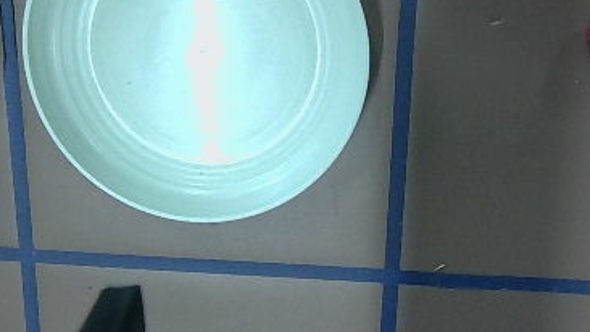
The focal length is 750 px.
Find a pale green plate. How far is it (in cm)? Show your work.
Pixel: (197, 31)
Opposite edges: (26, 6), (364, 91)
Size in the image = sqrt((364 - 26)^2 + (91 - 6)^2) = 349 px
Actual size ≈ 19.6 cm
Depth = focal length * actual size / size in the image = 750 * 19.6 / 349 = 42.1 cm
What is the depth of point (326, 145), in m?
0.438
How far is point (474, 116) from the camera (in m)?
0.446
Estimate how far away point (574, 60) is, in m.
0.432
